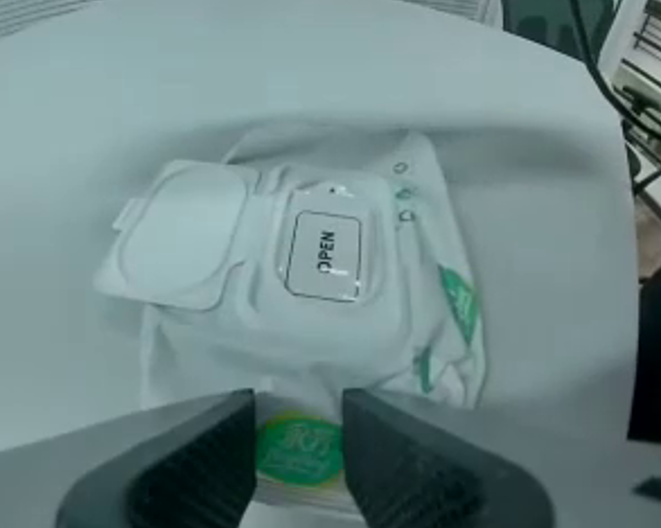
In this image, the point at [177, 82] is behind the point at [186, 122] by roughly 0.047 metres.
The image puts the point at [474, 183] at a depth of 0.250 metres.
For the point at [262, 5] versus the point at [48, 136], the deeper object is the point at [262, 5].
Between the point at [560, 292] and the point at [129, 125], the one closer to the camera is the point at [560, 292].
